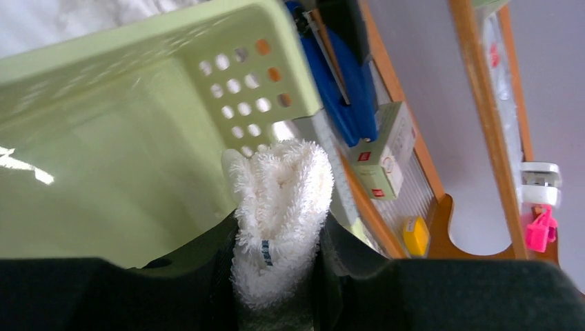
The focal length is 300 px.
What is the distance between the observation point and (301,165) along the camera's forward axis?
120mm

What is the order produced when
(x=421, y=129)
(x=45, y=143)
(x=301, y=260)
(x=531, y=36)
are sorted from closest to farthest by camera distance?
(x=301, y=260) → (x=45, y=143) → (x=531, y=36) → (x=421, y=129)

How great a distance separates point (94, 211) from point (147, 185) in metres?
0.03

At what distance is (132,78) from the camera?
0.18m

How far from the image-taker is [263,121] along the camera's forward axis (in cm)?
19.6

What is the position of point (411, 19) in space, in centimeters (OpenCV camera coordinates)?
(14.0, -18.0, 35.7)

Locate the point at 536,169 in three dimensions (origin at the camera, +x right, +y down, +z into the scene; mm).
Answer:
(223, 1, 273)

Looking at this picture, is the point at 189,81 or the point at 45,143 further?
the point at 189,81

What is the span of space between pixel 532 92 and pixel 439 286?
1.370ft

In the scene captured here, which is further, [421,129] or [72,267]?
[421,129]

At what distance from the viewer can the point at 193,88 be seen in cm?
21.0

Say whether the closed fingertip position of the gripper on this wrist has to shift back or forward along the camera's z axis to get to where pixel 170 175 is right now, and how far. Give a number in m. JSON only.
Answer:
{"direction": "forward", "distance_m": 0.047}

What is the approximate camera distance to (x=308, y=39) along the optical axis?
264 mm

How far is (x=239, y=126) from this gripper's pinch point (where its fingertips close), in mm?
83

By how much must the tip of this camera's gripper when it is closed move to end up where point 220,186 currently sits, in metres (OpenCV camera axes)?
(-0.049, -0.006, 0.074)

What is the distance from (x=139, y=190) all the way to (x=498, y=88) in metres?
0.24

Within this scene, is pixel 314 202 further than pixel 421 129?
No

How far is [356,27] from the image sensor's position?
24.1 cm

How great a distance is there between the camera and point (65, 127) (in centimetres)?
15.5

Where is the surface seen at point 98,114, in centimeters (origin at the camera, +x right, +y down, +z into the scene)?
(-11.1, -3.1, 16.7)

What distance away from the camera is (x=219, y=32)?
0.17 m

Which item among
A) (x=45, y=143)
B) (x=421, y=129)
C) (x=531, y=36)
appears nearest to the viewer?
(x=45, y=143)

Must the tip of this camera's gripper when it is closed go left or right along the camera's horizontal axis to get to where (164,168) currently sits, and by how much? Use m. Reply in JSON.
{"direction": "left", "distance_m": 0.078}

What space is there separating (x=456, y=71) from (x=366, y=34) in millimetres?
191

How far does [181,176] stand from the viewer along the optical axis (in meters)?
0.20

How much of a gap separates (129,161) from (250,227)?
0.11 metres

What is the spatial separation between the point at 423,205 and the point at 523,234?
22.6cm
